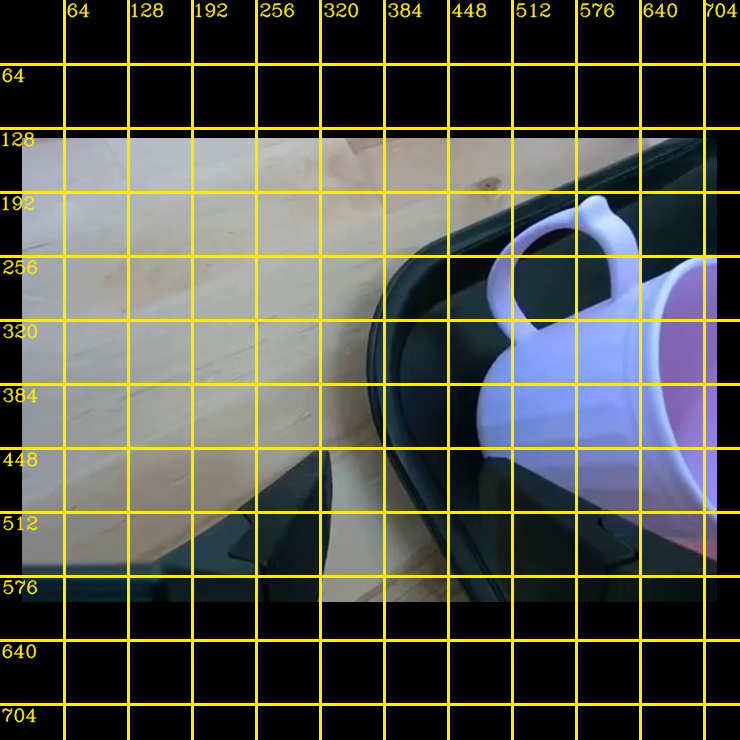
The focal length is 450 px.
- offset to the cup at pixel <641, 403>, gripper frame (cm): 6.2 to the right, 1.3 up, 1.3 forward
